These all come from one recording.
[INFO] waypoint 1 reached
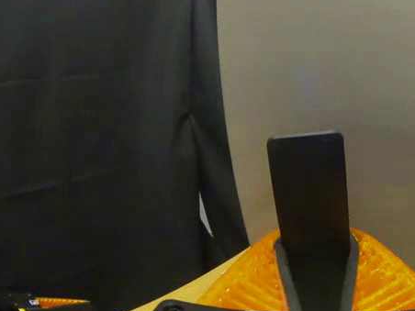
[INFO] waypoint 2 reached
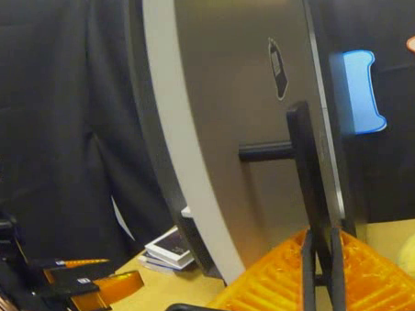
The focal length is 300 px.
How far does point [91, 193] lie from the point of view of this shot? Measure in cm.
It's 125.6 cm away.

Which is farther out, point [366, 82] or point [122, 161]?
Point [122, 161], by depth.

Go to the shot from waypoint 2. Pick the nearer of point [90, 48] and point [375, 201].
Closer: point [375, 201]

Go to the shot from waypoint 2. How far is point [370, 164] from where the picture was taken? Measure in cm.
It's about 87.3 cm away.

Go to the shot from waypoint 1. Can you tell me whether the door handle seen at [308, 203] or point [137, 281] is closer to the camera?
The door handle seen at [308, 203], I think.

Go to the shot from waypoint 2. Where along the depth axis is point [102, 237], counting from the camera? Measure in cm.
Roughly 131.2 cm from the viewpoint.

